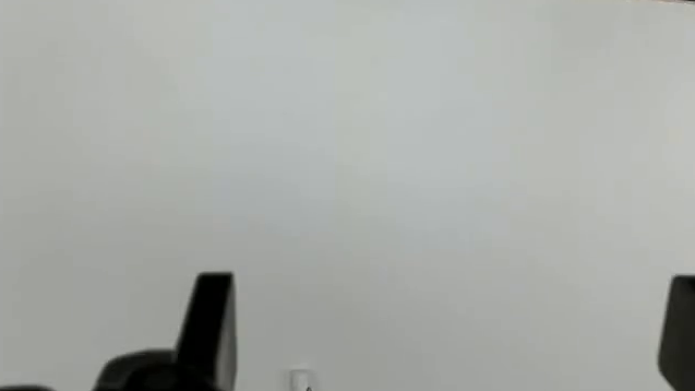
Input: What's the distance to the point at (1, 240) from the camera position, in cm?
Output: 60.7 centimeters
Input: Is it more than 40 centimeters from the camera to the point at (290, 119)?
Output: Yes
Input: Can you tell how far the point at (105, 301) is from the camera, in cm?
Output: 62.3 centimeters
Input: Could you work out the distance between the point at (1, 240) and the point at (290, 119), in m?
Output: 0.243 meters
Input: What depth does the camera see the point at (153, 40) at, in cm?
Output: 60.5 centimeters
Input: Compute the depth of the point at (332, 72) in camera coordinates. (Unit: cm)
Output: 62.7 centimeters
